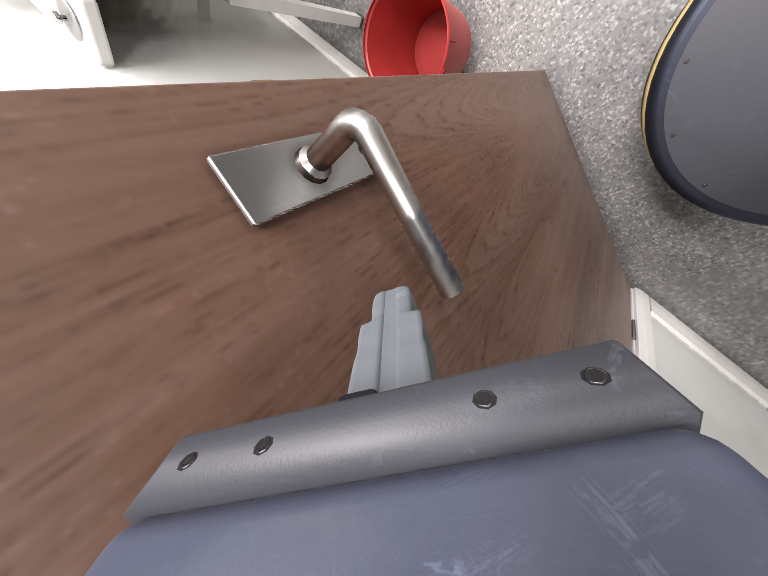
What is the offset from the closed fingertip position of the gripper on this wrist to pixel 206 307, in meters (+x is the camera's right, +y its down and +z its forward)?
(-0.092, 0.000, -0.019)

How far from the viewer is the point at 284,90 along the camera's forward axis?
195mm

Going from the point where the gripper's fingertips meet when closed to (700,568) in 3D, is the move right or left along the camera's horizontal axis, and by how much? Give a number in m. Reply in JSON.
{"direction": "right", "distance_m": 0.026}

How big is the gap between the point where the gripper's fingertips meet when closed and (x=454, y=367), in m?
0.127

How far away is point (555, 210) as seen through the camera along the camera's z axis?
1.914 ft

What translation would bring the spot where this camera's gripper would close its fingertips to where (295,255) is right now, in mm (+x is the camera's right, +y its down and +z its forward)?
(-61, -29, 18)

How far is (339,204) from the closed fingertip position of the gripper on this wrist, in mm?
94

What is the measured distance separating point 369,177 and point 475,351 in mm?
189

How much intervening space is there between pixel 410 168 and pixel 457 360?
0.186 meters

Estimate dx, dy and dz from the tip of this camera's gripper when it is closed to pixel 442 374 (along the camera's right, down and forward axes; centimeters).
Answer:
(4.2, 6.4, 8.4)

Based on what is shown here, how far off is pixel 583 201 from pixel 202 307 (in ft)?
3.136

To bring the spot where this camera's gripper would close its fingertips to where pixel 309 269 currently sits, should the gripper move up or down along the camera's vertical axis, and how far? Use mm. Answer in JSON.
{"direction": "up", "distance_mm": 21}

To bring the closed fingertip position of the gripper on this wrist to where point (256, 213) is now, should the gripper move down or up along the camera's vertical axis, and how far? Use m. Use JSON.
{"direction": "up", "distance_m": 0.050}

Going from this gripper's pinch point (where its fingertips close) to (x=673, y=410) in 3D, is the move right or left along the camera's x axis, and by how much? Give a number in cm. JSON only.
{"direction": "right", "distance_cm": 3.8}

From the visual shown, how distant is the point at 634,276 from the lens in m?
0.995

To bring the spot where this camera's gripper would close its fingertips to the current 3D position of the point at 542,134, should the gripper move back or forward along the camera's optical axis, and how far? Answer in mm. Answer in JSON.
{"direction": "forward", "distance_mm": 495}

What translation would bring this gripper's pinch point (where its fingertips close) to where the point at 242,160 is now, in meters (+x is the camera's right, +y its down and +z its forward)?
(-0.086, -0.080, 0.003)

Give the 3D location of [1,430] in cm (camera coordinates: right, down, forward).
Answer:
(-12.3, 4.6, 9.1)

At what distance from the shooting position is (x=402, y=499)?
0.045 metres

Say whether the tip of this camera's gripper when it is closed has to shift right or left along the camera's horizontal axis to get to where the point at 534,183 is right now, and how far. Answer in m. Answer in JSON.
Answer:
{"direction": "right", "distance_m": 0.273}
